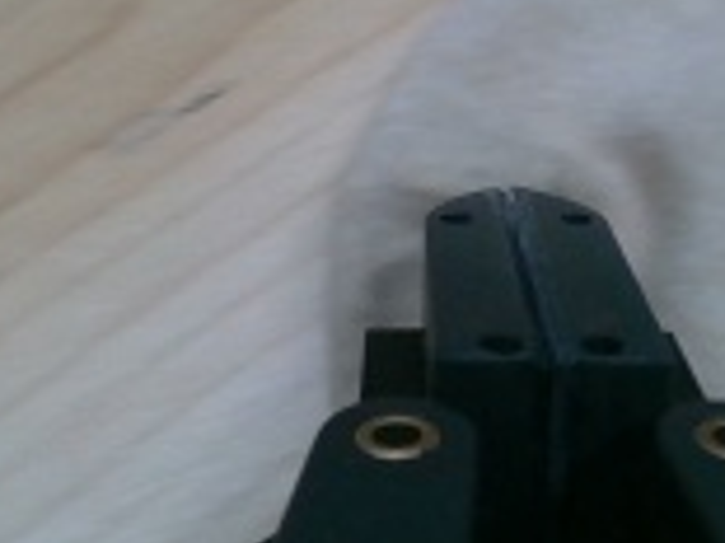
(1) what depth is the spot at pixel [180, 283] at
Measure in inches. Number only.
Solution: 4.8
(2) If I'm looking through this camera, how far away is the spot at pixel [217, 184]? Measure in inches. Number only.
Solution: 5.0
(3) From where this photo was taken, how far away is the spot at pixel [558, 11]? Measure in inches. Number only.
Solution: 5.1
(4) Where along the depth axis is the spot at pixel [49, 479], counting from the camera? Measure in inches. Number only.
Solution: 4.4
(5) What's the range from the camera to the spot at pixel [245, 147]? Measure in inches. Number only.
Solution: 5.1
